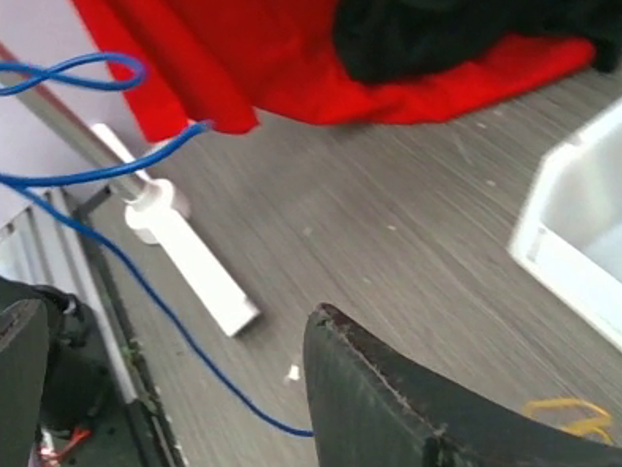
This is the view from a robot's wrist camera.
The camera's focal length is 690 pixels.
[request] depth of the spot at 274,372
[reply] 0.487 m
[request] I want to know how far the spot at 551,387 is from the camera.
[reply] 0.404 m
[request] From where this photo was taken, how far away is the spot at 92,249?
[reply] 0.677 m
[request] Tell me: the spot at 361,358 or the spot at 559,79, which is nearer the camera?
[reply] the spot at 361,358
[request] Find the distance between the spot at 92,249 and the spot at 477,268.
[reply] 0.389 m
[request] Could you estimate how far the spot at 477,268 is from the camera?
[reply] 0.467 m
